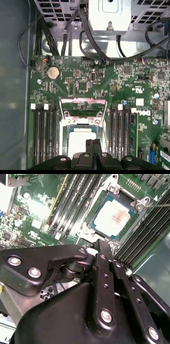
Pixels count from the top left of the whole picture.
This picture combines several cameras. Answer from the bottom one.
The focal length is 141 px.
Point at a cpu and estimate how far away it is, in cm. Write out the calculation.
Pixel: (112, 218)
Endpoints: (102, 232), (122, 204)
Apparent size = √((122 - 102)² + (232 - 204)²) = 34 px
Physical size ≈ 4.9 cm
Depth = focal length × physical size / apparent size = 141 × 4.9 / 34 = 20.3 cm
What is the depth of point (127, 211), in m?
0.200
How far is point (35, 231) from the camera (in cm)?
22.8
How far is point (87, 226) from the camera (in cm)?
21.6
